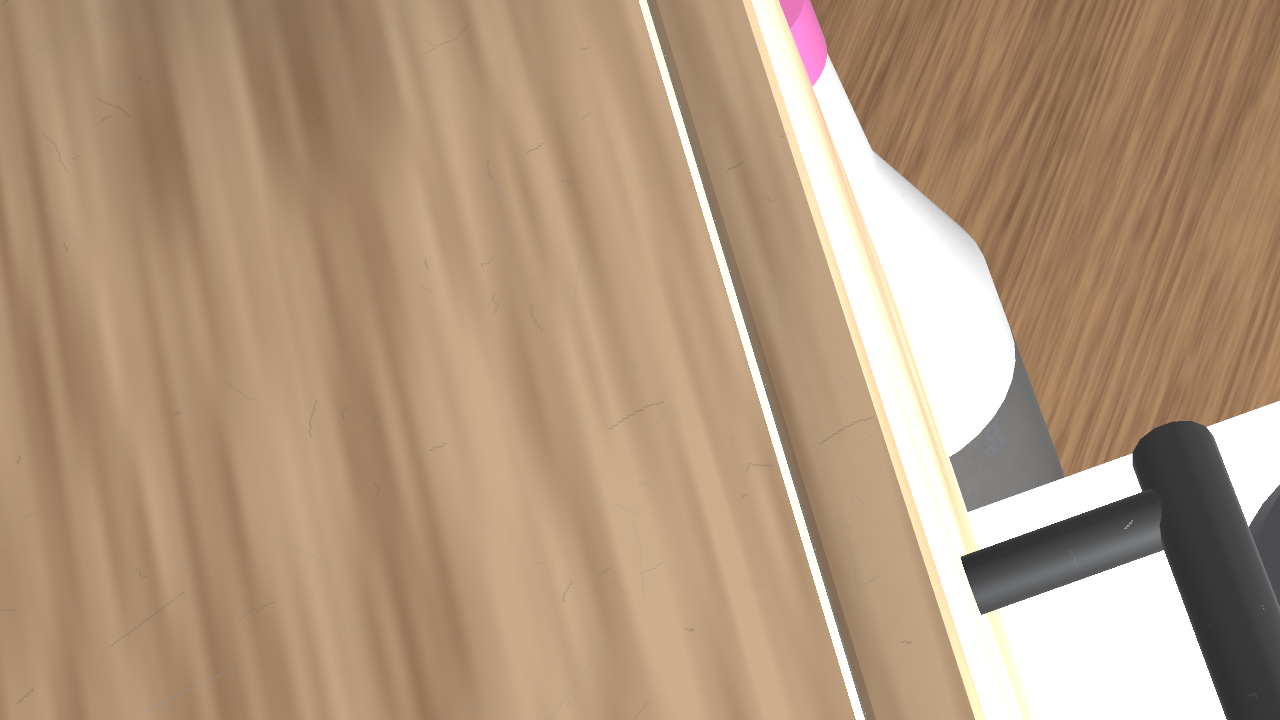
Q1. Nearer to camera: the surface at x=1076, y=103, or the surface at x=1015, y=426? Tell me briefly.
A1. Pretty sure it's the surface at x=1015, y=426.

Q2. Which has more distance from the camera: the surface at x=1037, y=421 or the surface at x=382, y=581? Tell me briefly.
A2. The surface at x=1037, y=421, it's more distant.

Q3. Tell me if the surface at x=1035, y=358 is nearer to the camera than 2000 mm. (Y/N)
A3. Y.

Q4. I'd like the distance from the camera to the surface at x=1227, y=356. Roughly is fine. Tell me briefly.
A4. I'd say 1248 mm.

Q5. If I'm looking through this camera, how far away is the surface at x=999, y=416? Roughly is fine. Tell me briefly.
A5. 1104 mm or so.

